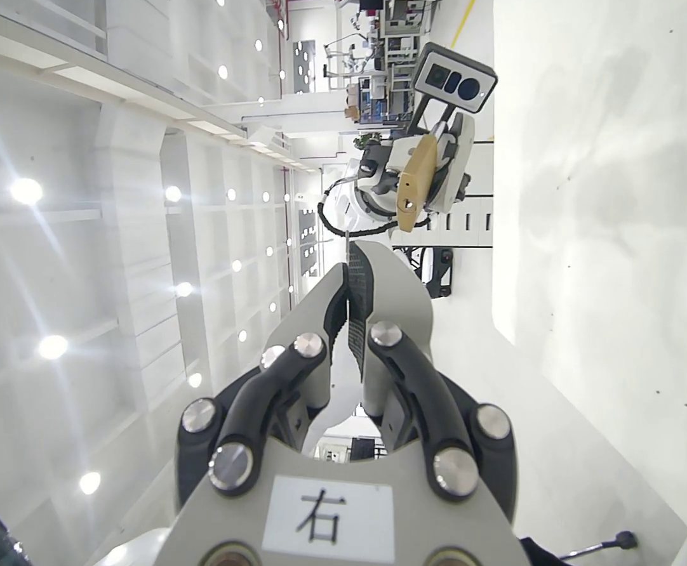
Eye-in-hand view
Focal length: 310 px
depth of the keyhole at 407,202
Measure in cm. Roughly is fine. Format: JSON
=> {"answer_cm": 17}
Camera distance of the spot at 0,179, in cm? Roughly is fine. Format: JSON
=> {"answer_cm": 210}
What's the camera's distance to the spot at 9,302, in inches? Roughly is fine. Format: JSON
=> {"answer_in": 89}
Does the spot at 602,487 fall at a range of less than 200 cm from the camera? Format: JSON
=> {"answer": true}
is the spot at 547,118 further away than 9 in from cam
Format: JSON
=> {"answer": true}
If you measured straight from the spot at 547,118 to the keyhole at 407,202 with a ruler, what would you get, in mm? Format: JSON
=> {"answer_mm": 318}
